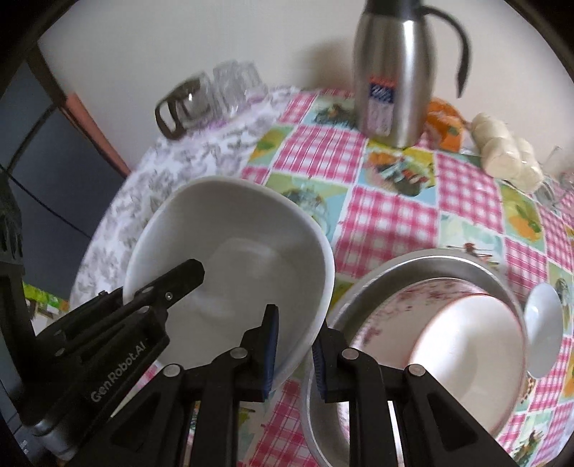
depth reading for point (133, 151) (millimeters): 907
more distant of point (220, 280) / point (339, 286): point (339, 286)
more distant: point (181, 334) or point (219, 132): point (219, 132)
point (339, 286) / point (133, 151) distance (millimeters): 1304
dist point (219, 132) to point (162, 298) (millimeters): 398
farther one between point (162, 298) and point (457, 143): point (457, 143)
